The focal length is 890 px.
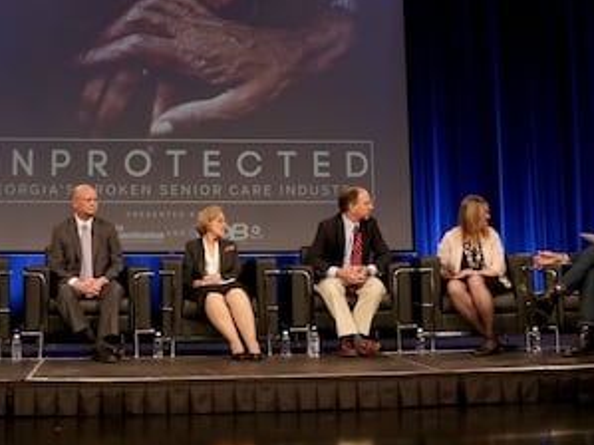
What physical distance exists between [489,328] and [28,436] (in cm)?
257

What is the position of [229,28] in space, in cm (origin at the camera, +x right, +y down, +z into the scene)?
(-52, -149, 678)

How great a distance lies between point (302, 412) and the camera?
12.9 feet

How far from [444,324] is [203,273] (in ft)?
4.34

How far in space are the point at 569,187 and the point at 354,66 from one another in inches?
81.8

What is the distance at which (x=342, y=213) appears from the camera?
16.9 ft

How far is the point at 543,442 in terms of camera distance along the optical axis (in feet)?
10.4

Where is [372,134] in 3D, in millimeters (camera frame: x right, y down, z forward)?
(573, -679, 6895)

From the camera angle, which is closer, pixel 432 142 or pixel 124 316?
pixel 124 316

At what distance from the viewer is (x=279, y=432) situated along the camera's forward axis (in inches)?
134

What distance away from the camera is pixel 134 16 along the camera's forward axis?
21.8 feet

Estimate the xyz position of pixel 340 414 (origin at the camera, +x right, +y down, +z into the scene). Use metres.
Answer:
(0.18, 0.81, 3.89)

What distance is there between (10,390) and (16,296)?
2.96 m

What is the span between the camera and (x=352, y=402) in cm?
398

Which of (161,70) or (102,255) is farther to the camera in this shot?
(161,70)

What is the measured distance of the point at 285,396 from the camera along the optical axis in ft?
12.8

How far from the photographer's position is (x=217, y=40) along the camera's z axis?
6.75 meters

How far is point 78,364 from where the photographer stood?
446 centimetres

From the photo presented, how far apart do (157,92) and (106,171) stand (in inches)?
28.2

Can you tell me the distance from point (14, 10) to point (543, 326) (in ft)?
14.1

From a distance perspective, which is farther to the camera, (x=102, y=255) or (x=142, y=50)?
(x=142, y=50)
